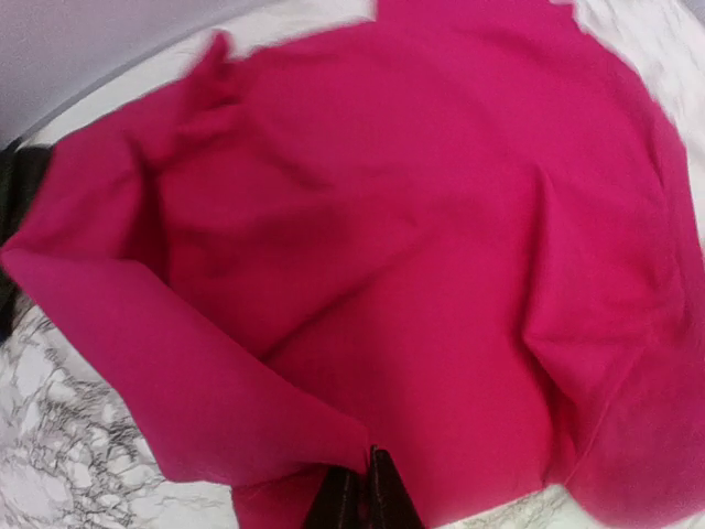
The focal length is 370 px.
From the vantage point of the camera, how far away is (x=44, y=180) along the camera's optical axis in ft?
0.776

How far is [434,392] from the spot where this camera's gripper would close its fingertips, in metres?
0.113

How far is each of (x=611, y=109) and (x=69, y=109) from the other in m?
0.489

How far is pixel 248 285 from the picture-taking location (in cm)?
21.8

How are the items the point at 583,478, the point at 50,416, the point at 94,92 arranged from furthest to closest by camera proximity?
the point at 94,92 → the point at 50,416 → the point at 583,478

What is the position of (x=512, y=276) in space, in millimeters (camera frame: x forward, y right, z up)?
(211, 92, -2)

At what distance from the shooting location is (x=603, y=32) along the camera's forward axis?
252 mm

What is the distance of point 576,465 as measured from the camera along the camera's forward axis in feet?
0.606

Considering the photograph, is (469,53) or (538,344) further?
(469,53)

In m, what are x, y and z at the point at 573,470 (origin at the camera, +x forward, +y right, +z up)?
(0.185, 0.135, -0.125)

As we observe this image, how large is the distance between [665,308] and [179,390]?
293 mm

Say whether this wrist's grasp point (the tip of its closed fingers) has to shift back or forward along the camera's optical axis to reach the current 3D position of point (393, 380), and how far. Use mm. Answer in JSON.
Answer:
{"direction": "forward", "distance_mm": 109}

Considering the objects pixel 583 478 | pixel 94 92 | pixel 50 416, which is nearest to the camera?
pixel 583 478

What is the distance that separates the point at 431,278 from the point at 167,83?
10.47 inches

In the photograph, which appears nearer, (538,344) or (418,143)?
(538,344)

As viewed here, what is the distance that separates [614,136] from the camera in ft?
0.734

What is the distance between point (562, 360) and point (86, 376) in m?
0.325

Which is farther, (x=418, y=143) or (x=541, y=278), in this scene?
(x=418, y=143)

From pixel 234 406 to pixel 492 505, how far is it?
17.2cm

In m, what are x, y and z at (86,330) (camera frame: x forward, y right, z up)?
(0.125, -0.114, -0.024)

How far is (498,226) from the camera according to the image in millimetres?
216

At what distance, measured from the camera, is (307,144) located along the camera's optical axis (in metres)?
0.235

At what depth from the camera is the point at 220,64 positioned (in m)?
0.247

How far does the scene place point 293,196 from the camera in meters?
0.228

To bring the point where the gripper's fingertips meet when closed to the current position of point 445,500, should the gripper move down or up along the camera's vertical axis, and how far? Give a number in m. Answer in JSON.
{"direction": "down", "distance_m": 0.080}

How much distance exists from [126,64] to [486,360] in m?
0.395

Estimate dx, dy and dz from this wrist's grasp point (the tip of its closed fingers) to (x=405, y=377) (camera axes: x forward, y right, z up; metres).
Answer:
(0.108, 0.025, -0.006)
